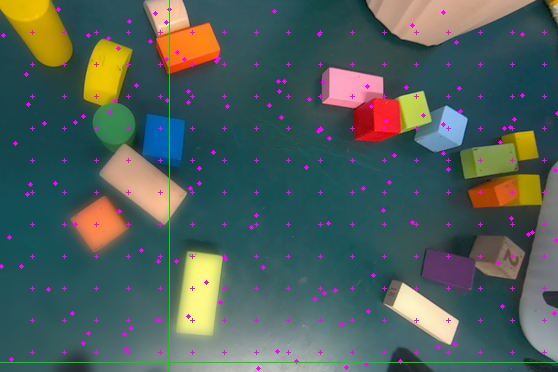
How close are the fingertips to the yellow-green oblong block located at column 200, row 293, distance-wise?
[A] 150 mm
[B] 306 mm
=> A
